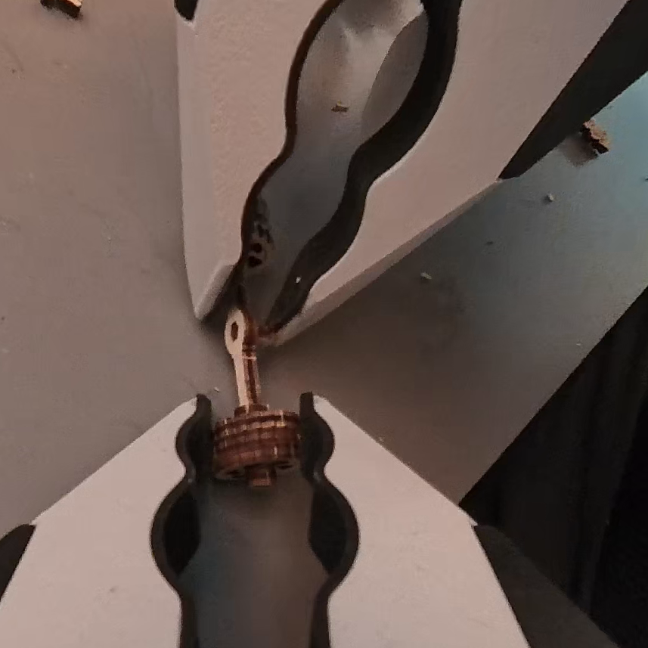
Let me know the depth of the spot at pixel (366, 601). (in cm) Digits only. 7.5
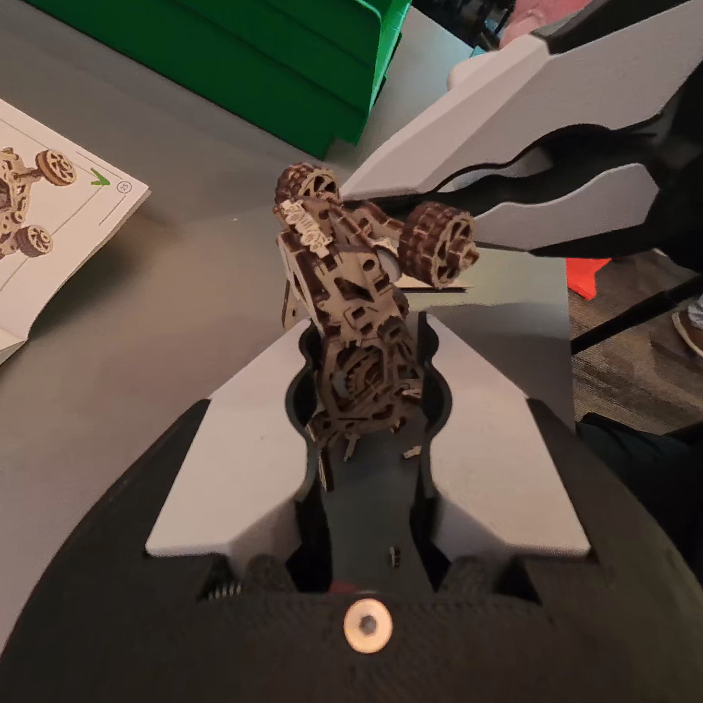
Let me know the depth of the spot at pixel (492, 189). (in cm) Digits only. 12.3
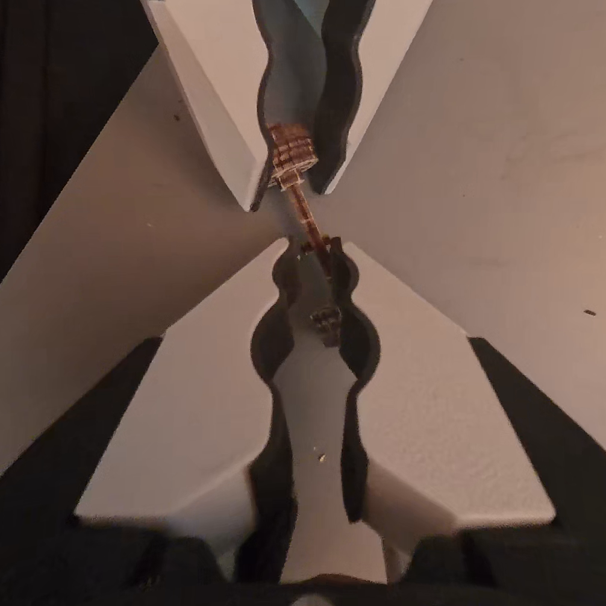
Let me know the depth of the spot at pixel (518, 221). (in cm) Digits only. 15.4
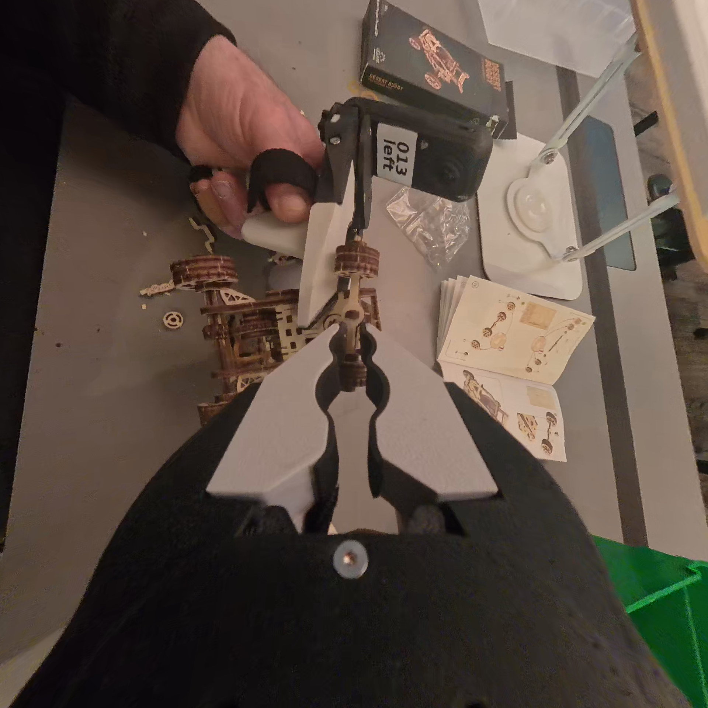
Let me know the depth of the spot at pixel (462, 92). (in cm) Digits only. 33.9
